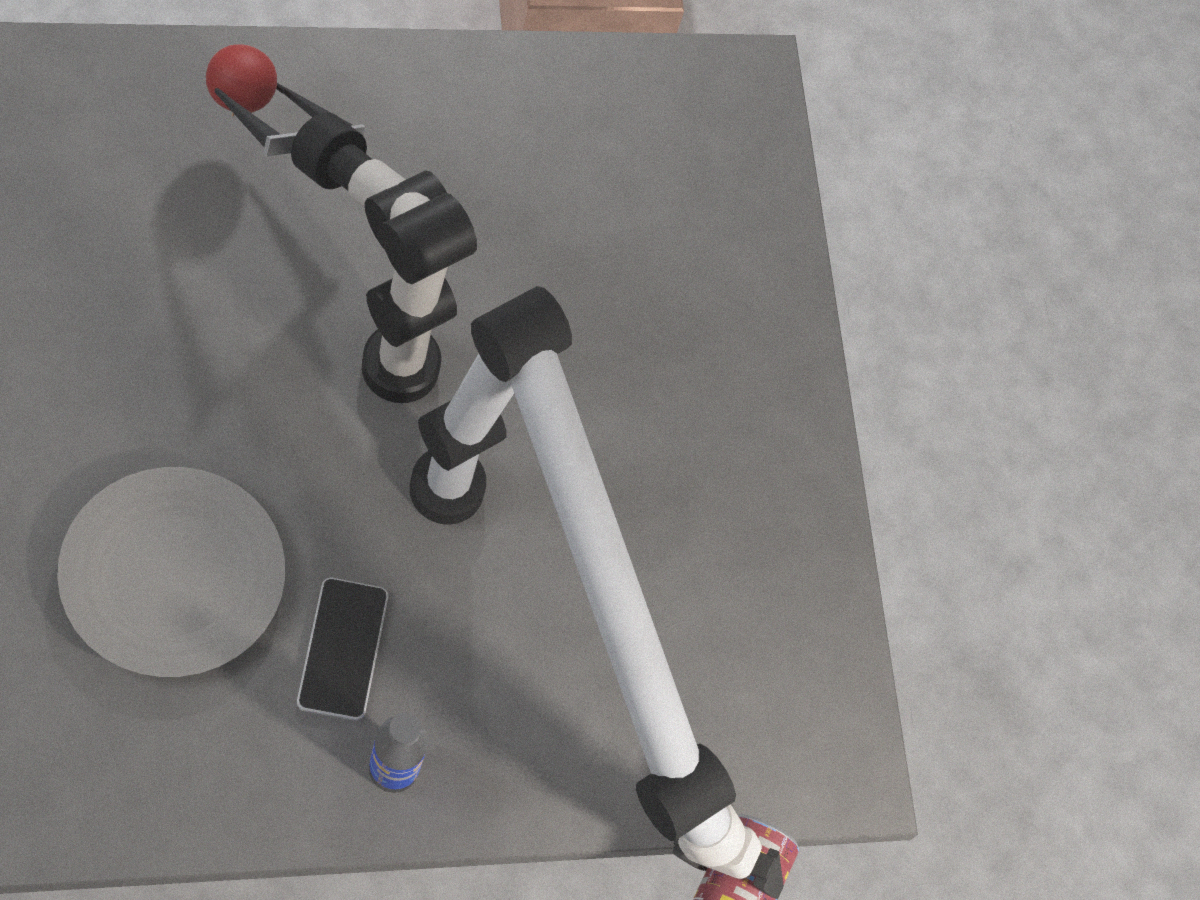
The plate at pixel (x=171, y=571) closer than 3 feet to the lens?
a. No
b. Yes
a
Does the phone at pixel (x=342, y=649) fall at a range of less than 4.1 feet from the camera?
a. No
b. Yes
a
Can you see whether the surface at (x=127, y=628) or the surface at (x=443, y=63) is farther from the camera?
a. the surface at (x=443, y=63)
b. the surface at (x=127, y=628)
a
Less than 4 feet from the camera: is that where the bottle at pixel (x=398, y=753) is?
a. Yes
b. No
b
